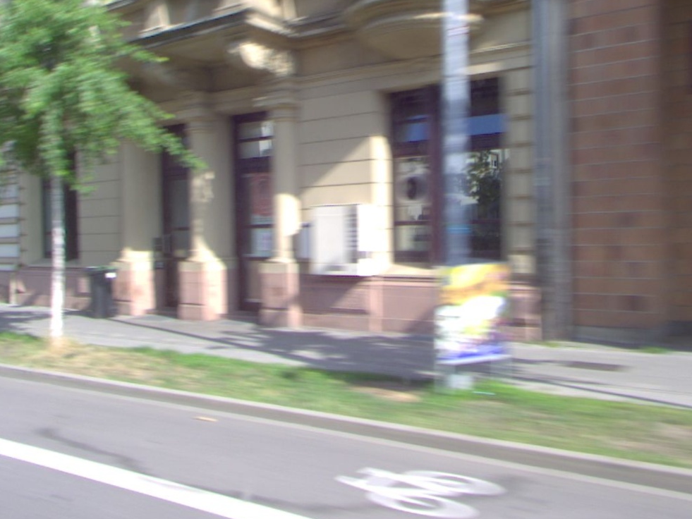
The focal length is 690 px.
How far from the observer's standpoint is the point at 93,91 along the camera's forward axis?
821cm

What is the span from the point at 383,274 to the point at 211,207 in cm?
362

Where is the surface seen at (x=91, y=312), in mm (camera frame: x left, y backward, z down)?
(5011, -13670, 1001)

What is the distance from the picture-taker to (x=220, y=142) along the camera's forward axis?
12.3 m

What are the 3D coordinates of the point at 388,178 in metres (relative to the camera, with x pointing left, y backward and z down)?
(-0.64, -10.52, -1.18)

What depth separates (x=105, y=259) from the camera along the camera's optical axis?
13957 mm

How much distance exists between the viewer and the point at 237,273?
12584 millimetres

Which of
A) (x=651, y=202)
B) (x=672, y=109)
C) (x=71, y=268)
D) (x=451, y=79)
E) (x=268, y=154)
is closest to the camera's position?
(x=451, y=79)

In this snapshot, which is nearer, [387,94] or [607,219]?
[607,219]

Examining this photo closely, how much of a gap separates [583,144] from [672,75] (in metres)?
1.63

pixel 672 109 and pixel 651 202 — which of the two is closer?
pixel 651 202

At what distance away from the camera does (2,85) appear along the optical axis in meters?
8.65

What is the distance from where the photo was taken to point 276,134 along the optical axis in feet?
36.2

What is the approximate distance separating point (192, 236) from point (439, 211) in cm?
458

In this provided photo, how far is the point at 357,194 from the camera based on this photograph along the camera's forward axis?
412 inches

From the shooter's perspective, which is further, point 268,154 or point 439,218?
point 268,154

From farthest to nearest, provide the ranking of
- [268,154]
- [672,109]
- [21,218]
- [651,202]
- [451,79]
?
[21,218] > [268,154] > [672,109] > [651,202] > [451,79]

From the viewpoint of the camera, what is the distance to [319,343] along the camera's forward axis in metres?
9.57

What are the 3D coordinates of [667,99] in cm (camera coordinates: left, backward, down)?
(-418, -895, -200)

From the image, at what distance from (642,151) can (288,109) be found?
17.4 feet

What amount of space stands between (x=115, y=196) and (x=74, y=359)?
5.38 m

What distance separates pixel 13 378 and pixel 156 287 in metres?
4.98

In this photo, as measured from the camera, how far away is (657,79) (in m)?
8.41
